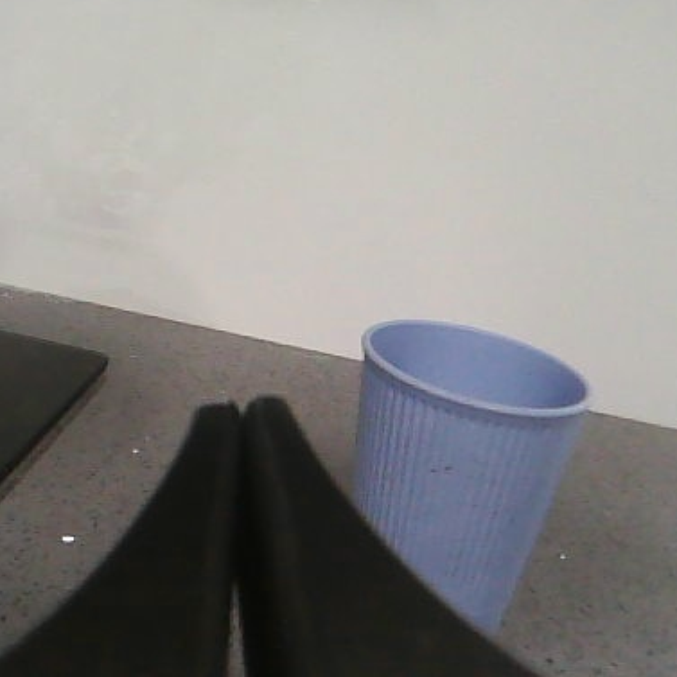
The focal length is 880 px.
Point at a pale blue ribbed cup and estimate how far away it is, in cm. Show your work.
Location: (469, 412)
Opposite edges: (358, 428), (548, 504)
Span in the image = √((548 − 358)² + (504 − 428)²) = 205 px
Real span ≈ 6.7 cm
Depth = focal length × real span ÷ span in the image = 880 × 6.7 ÷ 205 = 28.8 cm
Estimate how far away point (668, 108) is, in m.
0.538
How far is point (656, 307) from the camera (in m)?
0.566
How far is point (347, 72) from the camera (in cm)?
56.6
